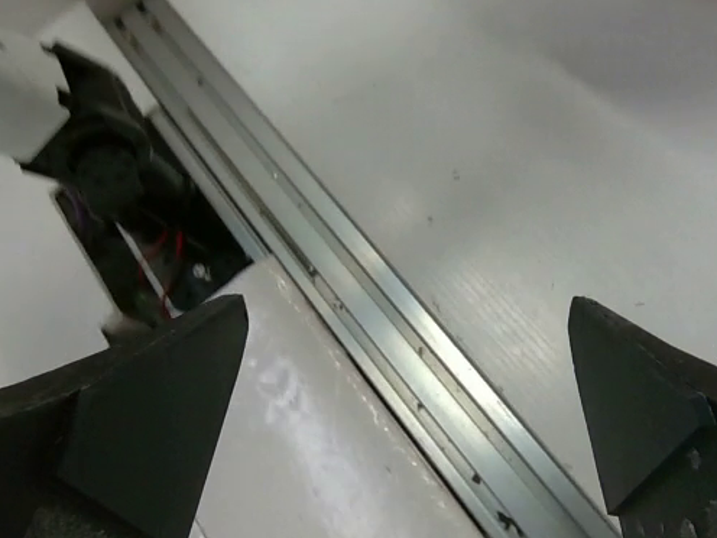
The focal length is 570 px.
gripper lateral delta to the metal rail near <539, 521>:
right: 76 mm
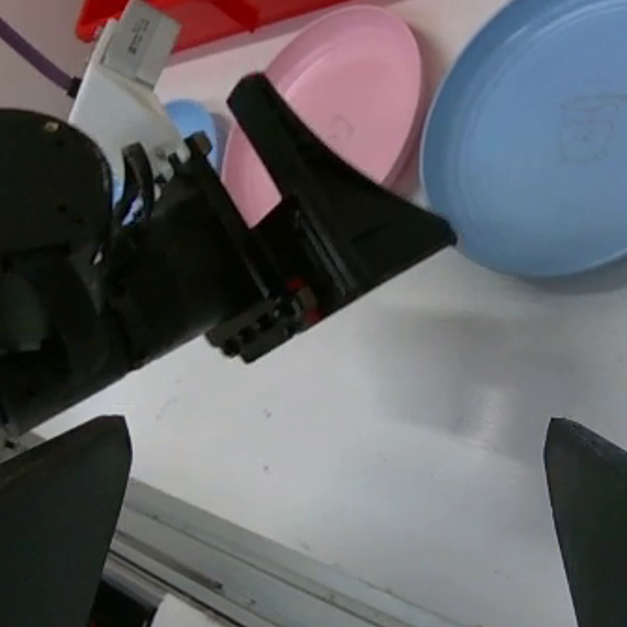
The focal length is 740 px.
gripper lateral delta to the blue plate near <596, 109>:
right: 140 mm
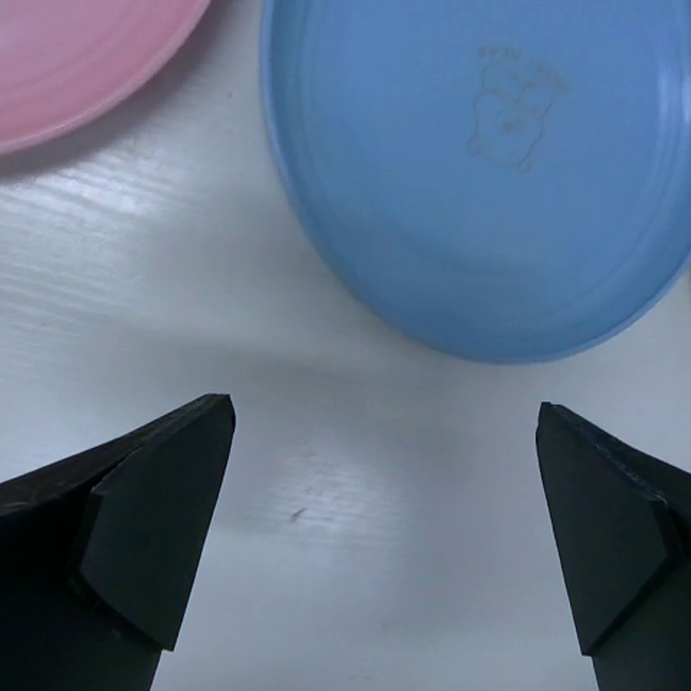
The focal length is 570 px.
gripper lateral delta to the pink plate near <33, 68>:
left: 108 mm
